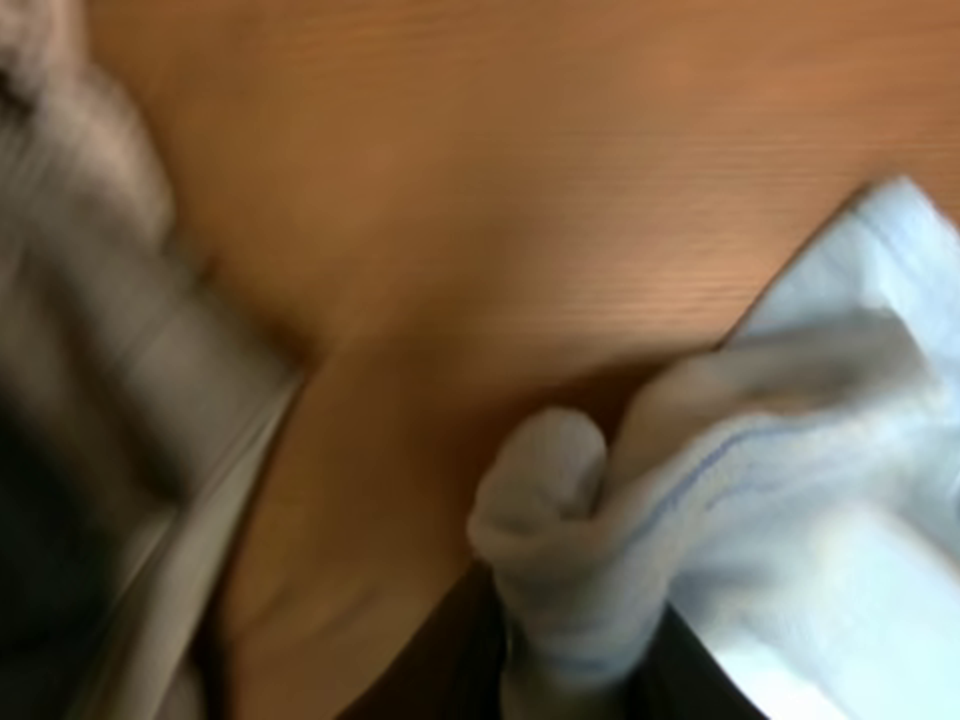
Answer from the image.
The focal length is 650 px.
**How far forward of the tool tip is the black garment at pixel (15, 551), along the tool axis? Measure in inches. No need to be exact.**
approximately 1 inch

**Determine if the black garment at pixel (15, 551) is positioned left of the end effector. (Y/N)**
Y

